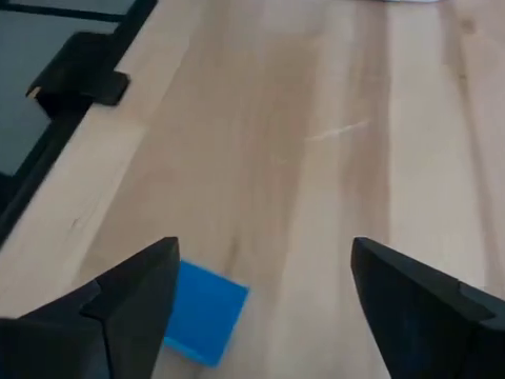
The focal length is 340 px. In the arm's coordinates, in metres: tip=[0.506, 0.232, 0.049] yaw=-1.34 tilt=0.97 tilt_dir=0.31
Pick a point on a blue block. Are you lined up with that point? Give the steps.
Blue block: pixel (205, 314)
Where the gripper would land if it went straight down: (269, 297)
Offset right in the picture: about -0.024 m
Offset up in the picture: about -0.013 m
Picture right, in the arm's axes = (cos(yaw), sin(yaw)) = (cos(-1.34), sin(-1.34)) = (0.229, -0.973)
Picture up, in the arm's axes = (-sin(yaw), cos(yaw)) = (0.973, 0.229)
Move = offset right * picture right + offset up * picture up = -0.024 * (0.229, -0.973) + (-0.013) * (0.973, 0.229) = (-0.018, 0.020) m
New position = tip + move = (0.506, 0.232) + (-0.018, 0.020) = (0.488, 0.252) m
Distance to move = sqrt((-0.018)^2 + 0.020^2) = 0.027 m
Lined up (within 0.02 m)? 0.027 >= 0.02, so no
